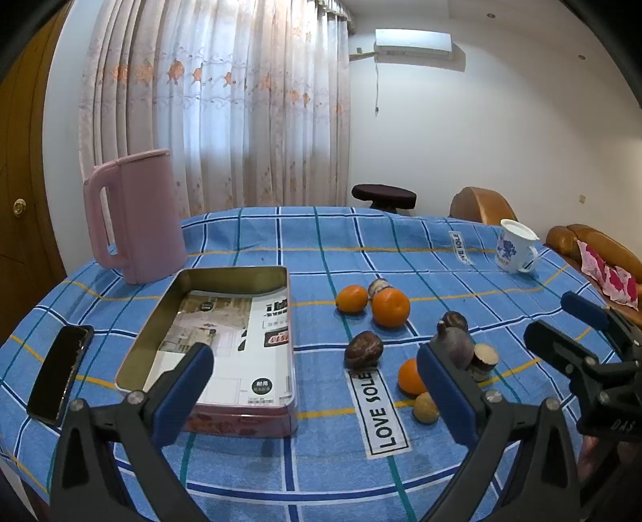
Operator: The spot at pixel column 290, row 123 — depth? Roughly is fine. Don't use digits.
Robot: One hundred forty-eight centimetres
Operator: The spot at pixel column 326, row 85 — depth? Roughly is fine. Don't use digits.
Robot: One hundred sixty-nine centimetres
Operator: The spot at pixel column 432, row 199 — depth? Roughly is fine. Don't use digits.
Robot: Two hundred thirty-one centimetres
